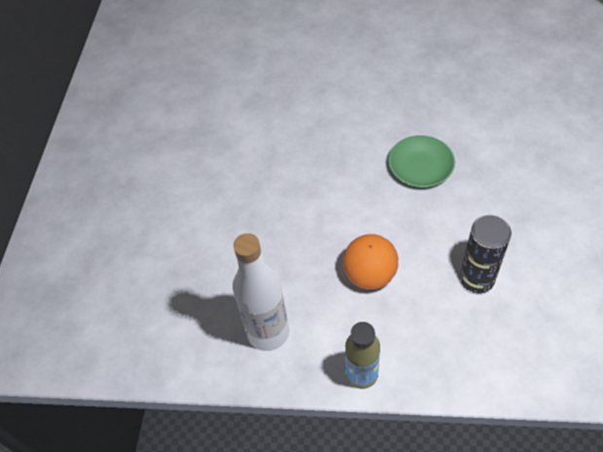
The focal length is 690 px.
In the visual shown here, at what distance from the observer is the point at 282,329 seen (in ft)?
3.056

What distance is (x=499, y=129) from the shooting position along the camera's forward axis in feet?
3.785

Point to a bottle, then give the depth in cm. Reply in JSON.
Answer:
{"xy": [362, 356], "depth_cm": 83.6}

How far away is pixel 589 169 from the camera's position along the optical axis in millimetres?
1095

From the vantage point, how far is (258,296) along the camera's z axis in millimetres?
836

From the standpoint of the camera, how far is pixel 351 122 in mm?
1184

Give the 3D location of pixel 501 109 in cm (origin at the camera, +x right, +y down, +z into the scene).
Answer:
(34.9, -20.4, 117.9)

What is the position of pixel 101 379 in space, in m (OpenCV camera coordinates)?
(-0.270, 0.209, 0.954)

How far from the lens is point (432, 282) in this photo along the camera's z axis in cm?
100.0

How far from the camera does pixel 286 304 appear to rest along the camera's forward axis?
997 mm

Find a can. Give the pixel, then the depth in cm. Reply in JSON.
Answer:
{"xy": [484, 253], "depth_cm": 89.0}

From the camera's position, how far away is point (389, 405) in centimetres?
90.3

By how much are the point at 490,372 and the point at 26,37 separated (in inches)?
34.36
